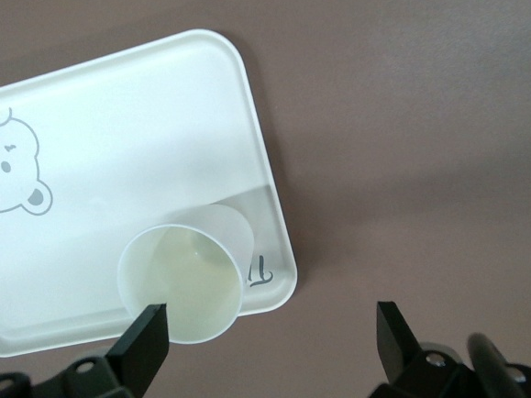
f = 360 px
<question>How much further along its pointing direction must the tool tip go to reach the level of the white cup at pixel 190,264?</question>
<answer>Still 12.6 cm.</answer>
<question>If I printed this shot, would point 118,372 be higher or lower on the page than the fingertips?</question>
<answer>In the shot, point 118,372 appears lower than the fingertips.</answer>
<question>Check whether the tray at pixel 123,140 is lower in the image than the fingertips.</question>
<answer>No.</answer>
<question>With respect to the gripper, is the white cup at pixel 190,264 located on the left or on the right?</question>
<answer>Left, judging by the image.</answer>
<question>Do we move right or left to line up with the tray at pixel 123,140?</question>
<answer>Easy: left.</answer>
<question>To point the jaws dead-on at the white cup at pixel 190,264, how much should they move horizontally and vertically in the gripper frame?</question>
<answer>Shift 7.5 cm to the left and 2.5 cm down.</answer>
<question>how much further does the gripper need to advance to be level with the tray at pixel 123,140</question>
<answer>About 12.8 cm along the axis.</answer>
